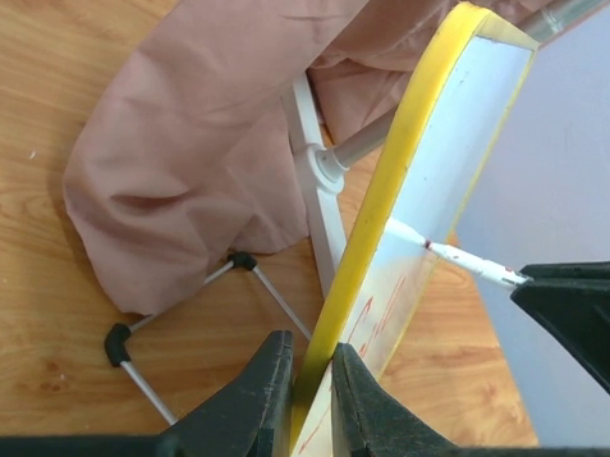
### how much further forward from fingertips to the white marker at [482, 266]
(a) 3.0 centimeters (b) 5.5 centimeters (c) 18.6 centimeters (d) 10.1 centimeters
(d) 10.1 centimeters

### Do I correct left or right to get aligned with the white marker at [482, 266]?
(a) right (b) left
(a) right

